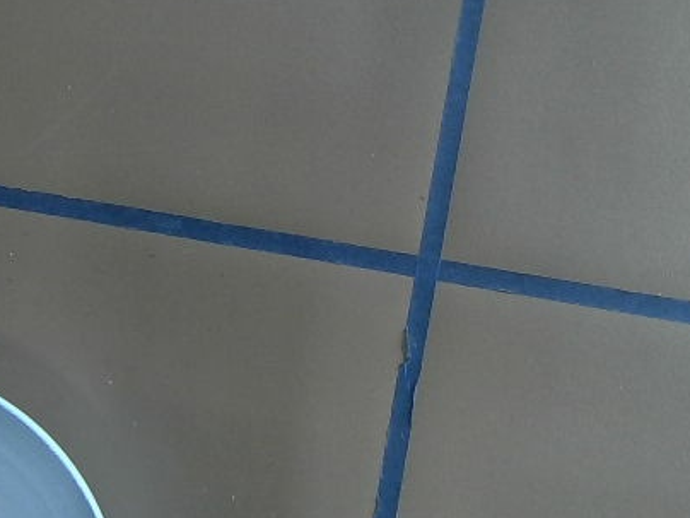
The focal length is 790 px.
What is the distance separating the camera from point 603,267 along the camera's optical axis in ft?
1.19

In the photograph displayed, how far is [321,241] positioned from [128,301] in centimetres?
9.4

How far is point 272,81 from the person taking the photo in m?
0.37

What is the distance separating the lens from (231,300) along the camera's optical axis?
1.198ft

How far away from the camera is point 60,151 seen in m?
0.37

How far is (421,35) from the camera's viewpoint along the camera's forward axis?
0.37m

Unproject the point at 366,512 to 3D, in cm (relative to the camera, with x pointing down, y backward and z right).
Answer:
(11.5, -36.3, 1.0)

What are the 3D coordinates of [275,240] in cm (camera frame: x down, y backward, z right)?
(-0.9, -36.5, -3.2)

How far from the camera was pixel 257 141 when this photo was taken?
1.201ft

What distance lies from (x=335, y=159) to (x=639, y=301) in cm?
15.3

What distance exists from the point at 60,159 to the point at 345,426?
0.18m

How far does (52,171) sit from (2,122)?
0.03 metres

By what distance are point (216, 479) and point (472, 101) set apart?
0.689 ft

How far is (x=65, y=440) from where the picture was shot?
367 millimetres

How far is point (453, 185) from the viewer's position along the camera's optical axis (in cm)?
36.4

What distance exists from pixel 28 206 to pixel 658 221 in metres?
0.29

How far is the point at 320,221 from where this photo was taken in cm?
36.5

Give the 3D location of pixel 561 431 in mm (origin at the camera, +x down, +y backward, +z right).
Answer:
(78, -362, 98)
